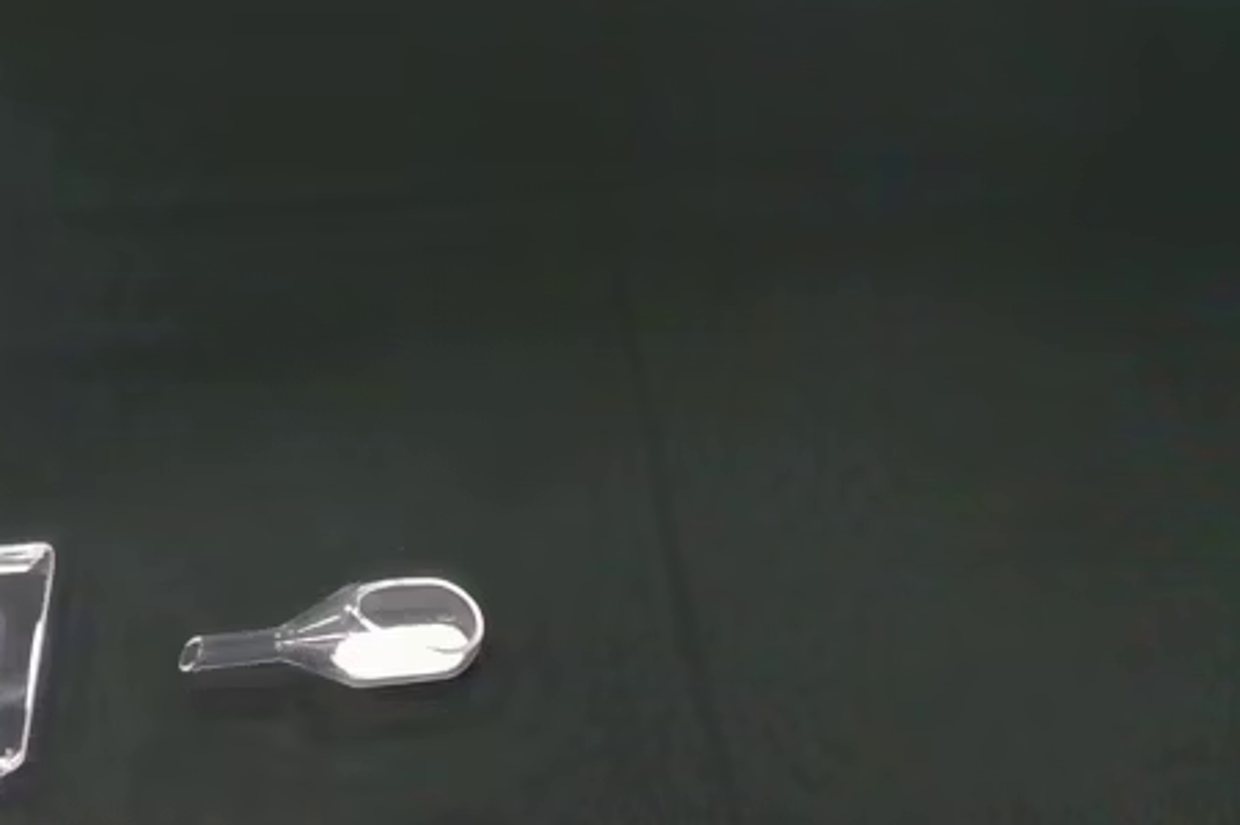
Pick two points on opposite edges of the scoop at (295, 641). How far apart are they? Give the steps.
Physical size ~ 10.7 cm
Edges: (183, 652), (485, 623)
Size in the image = sqrt((485 - 183)**2 + (652 - 623)**2) = 303 px
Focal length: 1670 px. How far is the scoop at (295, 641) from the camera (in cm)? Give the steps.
Depth = focal length * physical size / size in the image = 1670 * 10.7 / 303 = 59.0 cm
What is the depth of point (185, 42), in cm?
90.5
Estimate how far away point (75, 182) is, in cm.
81.4
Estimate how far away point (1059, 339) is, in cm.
70.8
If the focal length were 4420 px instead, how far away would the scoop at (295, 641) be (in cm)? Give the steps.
Depth = focal length * physical size / size in the image = 4420 * 10.7 / 303 = 156.1 cm
